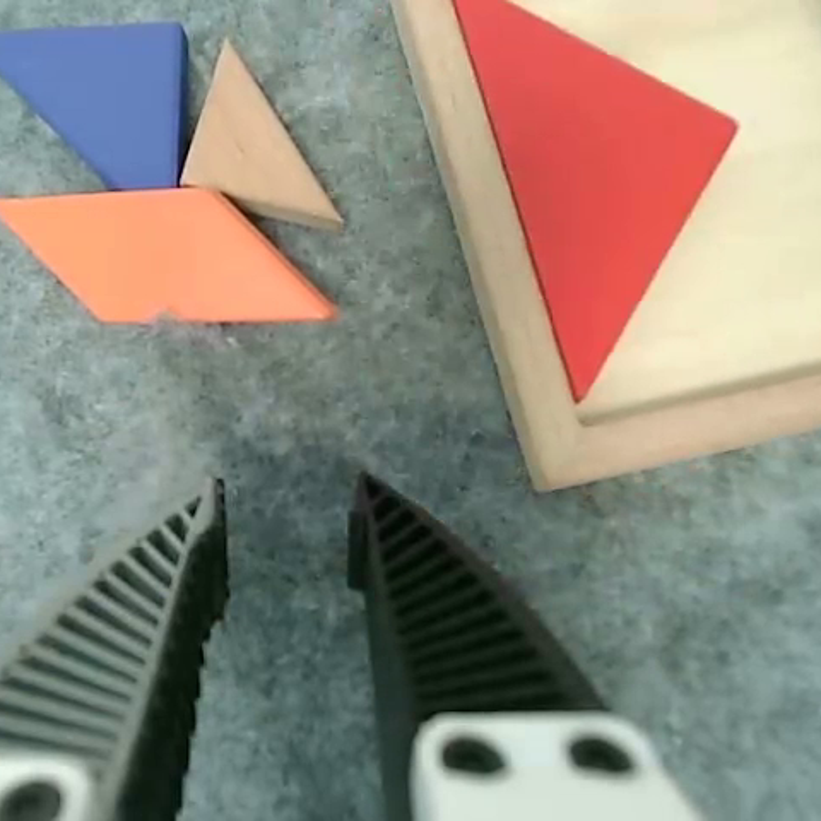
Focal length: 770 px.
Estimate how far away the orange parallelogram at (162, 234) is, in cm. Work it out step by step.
Actual size ≈ 2.4 cm
Endpoints: (162, 189), (162, 317)
Apparent size = 317 - 189 = 128 px
Depth = focal length · actual size / apparent size = 770 · 2.4 / 128 = 14.4 cm
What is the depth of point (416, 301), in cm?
15.0
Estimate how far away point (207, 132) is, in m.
0.15
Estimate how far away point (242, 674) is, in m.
0.14
